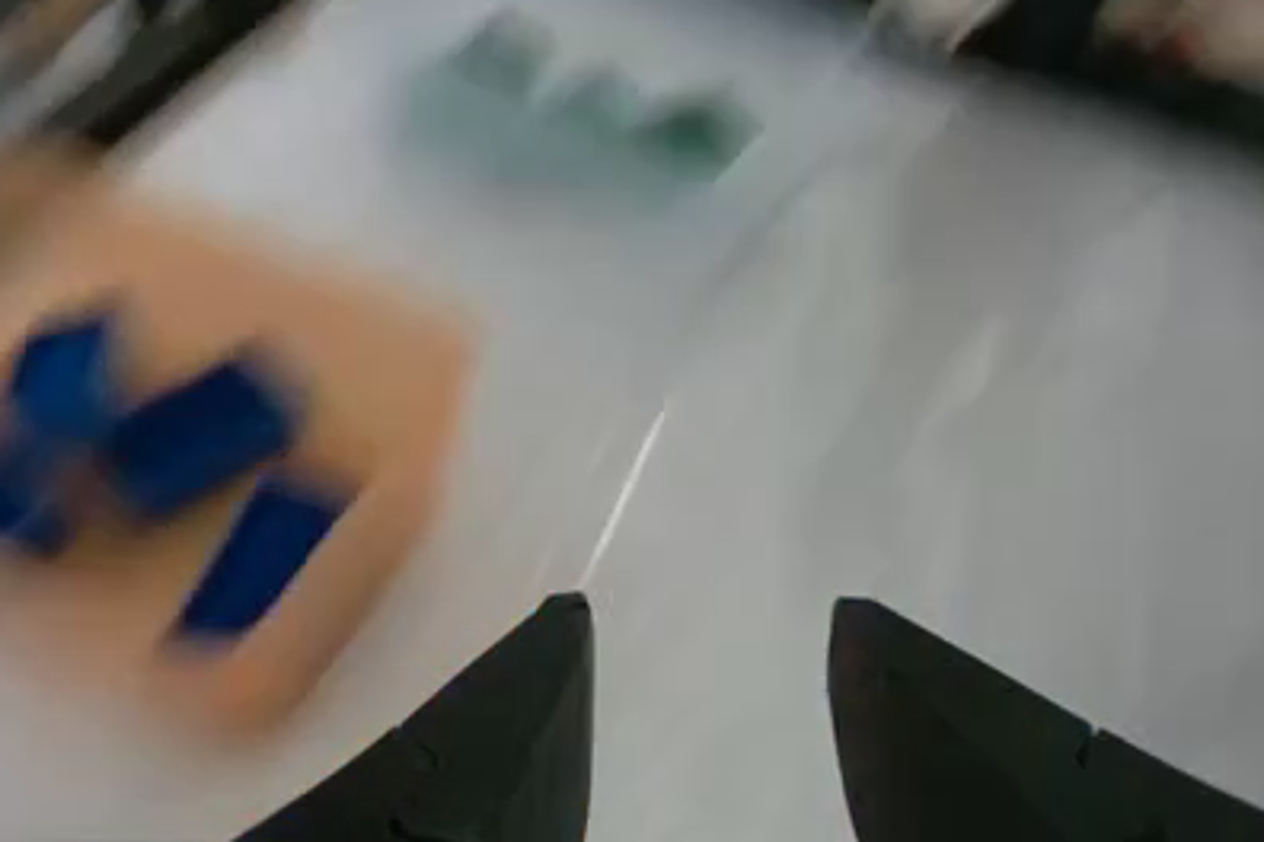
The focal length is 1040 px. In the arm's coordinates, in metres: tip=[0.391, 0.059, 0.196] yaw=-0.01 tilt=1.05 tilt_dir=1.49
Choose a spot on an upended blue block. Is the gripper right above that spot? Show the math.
Upended blue block: at (282, 524)
Where the gripper would land: below the image
Gap right in the image ≈ -0.093 m
Gap up in the image ≈ 0.125 m
Image right, in the arm's axes = (cos(yaw), sin(yaw)) = (cos(-0.01), sin(-0.01)) = (1.000, -0.010)
Image up, in the arm's axes = (-sin(yaw), cos(yaw)) = (0.010, 1.000)
Move = gap right · image right + gap up · image up = -0.093 · (1.000, -0.010) + 0.125 · (0.010, 1.000) = (-0.092, 0.126) m
Goal = tip + move = (0.391, 0.059) + (-0.092, 0.126) = (0.299, 0.185) m
Distance to move = √((-0.092)² + 0.126²) = 0.156 m
Lined up (within 0.02 m)? 0.156 ≥ 0.02, so no
